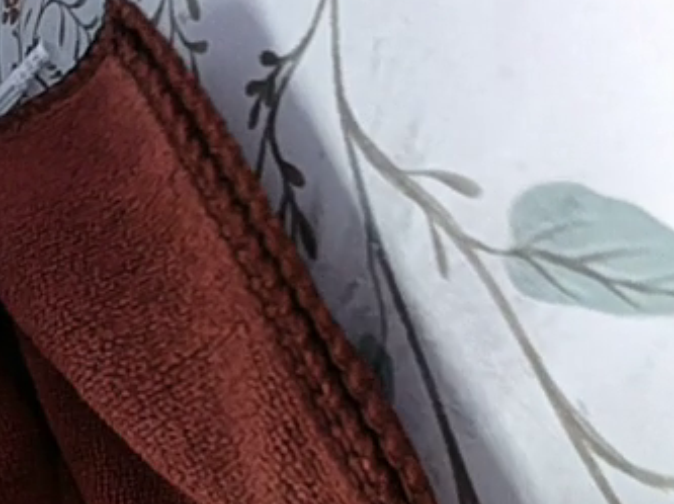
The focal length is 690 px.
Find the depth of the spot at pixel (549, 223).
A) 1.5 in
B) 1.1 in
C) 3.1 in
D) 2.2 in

C

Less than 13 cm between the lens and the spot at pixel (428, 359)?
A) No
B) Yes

B

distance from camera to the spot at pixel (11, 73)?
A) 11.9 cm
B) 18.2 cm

B

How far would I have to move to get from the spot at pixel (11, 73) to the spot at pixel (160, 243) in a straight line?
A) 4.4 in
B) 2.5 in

A

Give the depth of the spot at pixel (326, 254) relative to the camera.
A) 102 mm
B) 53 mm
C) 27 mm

A

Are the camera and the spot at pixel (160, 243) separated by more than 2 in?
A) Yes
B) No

A

